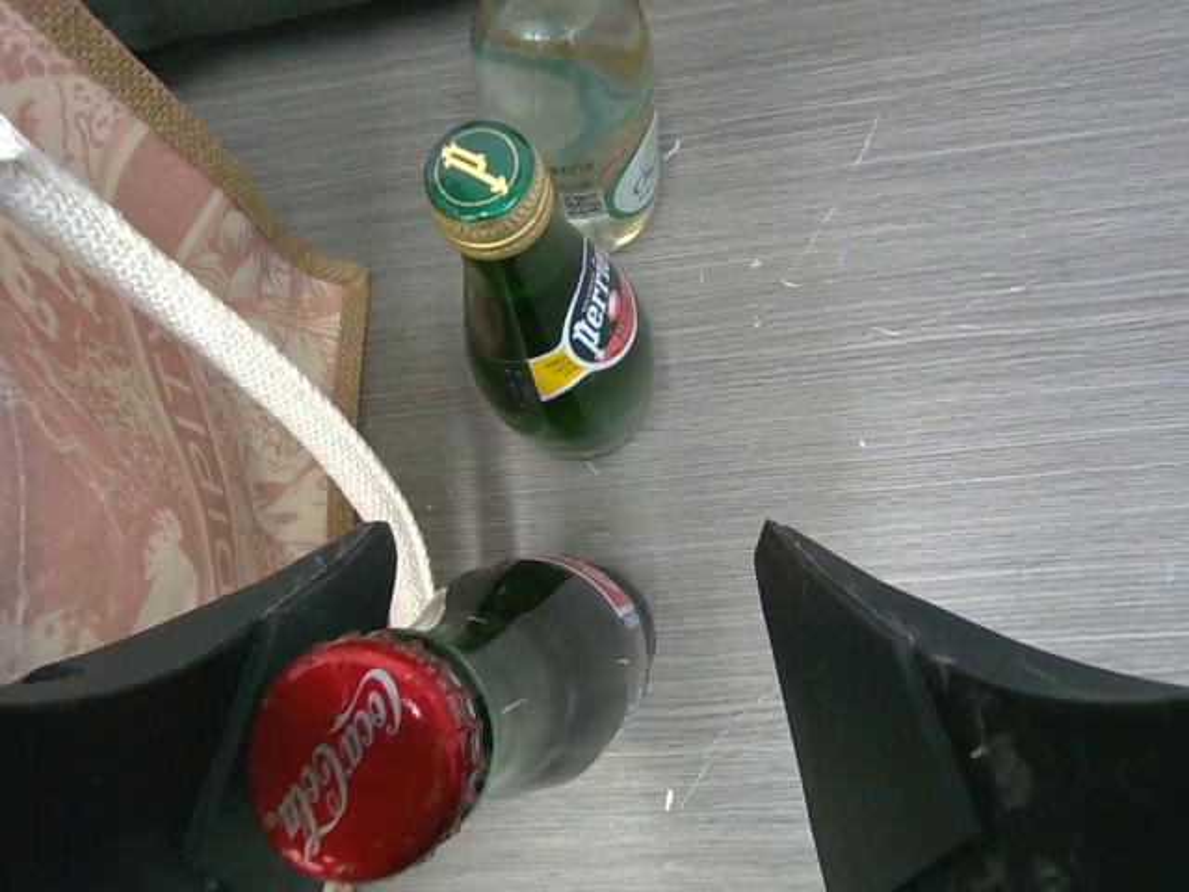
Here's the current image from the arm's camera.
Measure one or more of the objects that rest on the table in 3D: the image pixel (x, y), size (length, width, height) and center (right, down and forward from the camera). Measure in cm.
- green Perrier bottle: [560, 346]; [5.1, 4.8, 18.7]; [-0.9, -2.8, 24.6] cm

